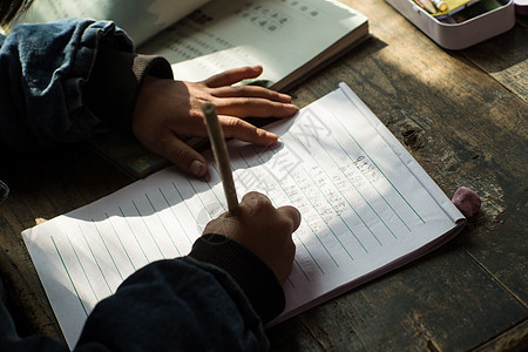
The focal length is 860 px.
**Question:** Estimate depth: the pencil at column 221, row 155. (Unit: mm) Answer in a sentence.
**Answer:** The pencil at column 221, row 155 lies at roughly 563 millimetres from the camera.

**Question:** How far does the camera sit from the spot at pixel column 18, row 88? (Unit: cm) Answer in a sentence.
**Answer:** The z-distance from the camera to the spot at pixel column 18, row 88 is 75.0 centimetres.

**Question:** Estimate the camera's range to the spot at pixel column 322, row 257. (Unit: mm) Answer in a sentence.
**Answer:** Looking through the camera, the spot at pixel column 322, row 257 is about 652 millimetres away.

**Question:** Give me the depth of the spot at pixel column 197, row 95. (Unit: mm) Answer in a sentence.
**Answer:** Measured from the camera, the spot at pixel column 197, row 95 is 773 millimetres away.

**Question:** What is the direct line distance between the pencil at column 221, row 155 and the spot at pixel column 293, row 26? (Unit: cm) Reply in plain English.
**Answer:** Straight-line distance, the pencil at column 221, row 155 to the spot at pixel column 293, row 26: 31.1 centimetres.

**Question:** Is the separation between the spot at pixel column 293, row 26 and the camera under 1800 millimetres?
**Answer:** yep

